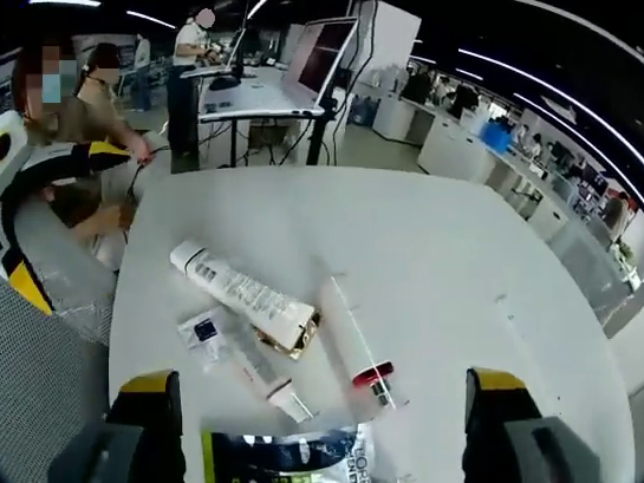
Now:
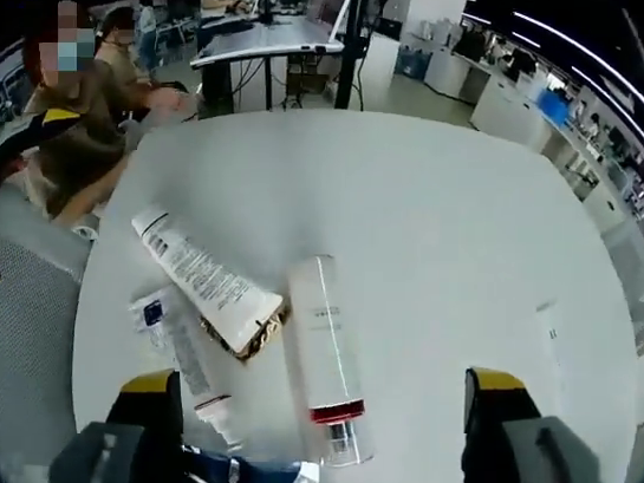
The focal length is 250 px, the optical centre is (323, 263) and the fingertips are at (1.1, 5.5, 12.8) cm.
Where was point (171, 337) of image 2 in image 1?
[238, 342]
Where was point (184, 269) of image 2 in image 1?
[235, 290]
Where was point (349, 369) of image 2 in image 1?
[374, 349]
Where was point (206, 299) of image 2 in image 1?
[258, 311]
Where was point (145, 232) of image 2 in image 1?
[189, 262]
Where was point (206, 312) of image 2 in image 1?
[258, 322]
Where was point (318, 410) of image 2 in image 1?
[359, 376]
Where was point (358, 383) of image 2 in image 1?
[383, 353]
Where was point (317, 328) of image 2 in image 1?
[345, 326]
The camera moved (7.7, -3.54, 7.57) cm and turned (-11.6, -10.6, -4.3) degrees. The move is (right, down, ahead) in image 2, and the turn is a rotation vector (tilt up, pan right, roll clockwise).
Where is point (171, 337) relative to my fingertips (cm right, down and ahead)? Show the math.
Match in image 1: (238, 342)
Lens distortion: too large to triangulate
Depth by eye ≈ 16.2 cm
Right of the camera ≈ -11.8 cm
Down from the camera ≈ 5.8 cm
From the fingertips = (right, down, depth) − fingertips = (-11.8, 5.8, 16.2) − (1.1, 5.5, 12.8) = (-12.9, 0.3, 3.4) cm
Between the fingers? no
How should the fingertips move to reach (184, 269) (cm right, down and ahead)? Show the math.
Match in image 1: (235, 290)
Lens distortion: too large to triangulate
Depth by eye ≈ 19.7 cm
Right of the camera ≈ -12.3 cm
Down from the camera ≈ 0.6 cm
From the fingertips = (right, down, depth) − fingertips = (-12.3, 0.6, 19.7) − (1.1, 5.5, 12.8) = (-13.4, -4.9, 6.9) cm
Between the fingers? no
